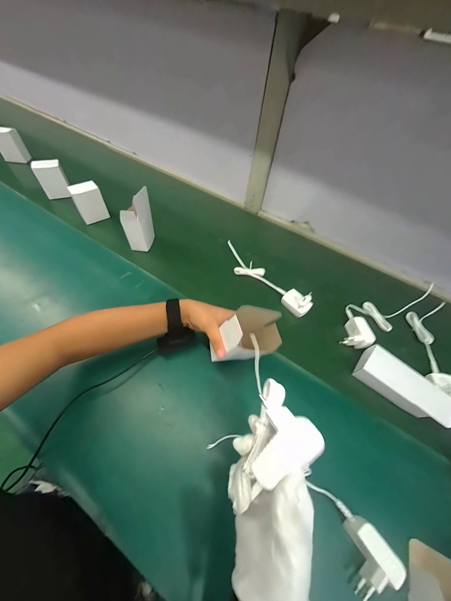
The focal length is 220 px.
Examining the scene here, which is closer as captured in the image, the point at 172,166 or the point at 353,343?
the point at 353,343

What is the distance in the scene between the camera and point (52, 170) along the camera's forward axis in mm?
620

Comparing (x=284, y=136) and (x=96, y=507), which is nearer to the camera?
(x=96, y=507)

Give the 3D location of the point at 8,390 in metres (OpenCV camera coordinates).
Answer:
(-0.246, 0.103, 0.249)

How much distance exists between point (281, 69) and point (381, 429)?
724 millimetres

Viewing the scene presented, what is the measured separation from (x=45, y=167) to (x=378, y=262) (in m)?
0.935

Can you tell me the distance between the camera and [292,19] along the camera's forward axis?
0.398 m

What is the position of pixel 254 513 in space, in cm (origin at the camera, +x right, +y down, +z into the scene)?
(2.7, 19.7, 20.3)

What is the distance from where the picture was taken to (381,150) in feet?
1.512

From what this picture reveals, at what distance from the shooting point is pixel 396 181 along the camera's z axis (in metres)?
0.476

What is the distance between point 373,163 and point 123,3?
31.41 inches

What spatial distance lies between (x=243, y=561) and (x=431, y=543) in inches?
11.34

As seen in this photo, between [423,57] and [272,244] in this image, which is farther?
[272,244]

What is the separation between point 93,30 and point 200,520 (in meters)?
1.282

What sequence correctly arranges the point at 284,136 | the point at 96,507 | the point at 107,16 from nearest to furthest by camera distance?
1. the point at 96,507
2. the point at 284,136
3. the point at 107,16

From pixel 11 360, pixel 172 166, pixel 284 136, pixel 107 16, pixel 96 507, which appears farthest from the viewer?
pixel 172 166

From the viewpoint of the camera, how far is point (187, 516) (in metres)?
0.294

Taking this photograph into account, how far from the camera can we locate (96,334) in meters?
0.326

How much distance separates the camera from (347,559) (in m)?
0.288

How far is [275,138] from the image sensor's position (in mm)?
564

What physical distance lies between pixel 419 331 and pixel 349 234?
0.899 feet

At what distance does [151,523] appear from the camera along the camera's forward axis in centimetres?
28.9

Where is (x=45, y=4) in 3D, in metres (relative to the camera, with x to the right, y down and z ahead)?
(-0.546, -0.898, 0.664)
